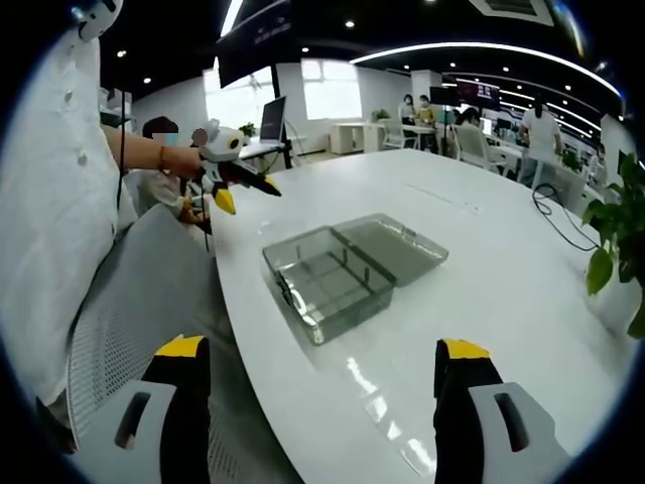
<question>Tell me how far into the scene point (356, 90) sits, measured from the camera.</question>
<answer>4.563 metres.</answer>
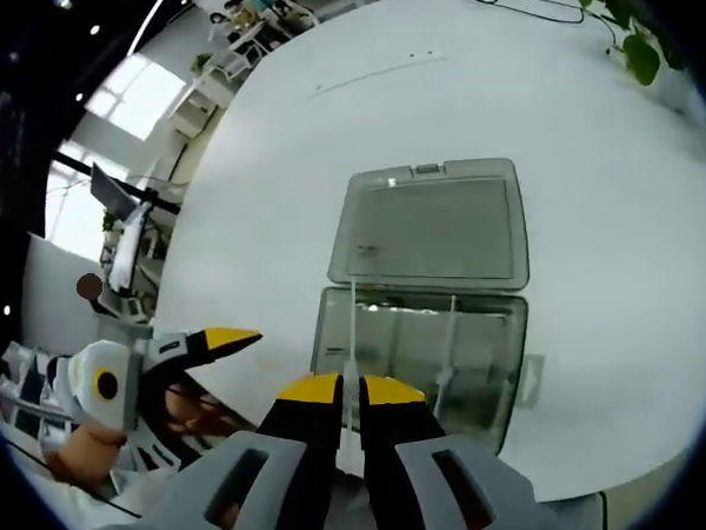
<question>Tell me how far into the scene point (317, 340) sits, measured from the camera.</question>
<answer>0.203 metres.</answer>
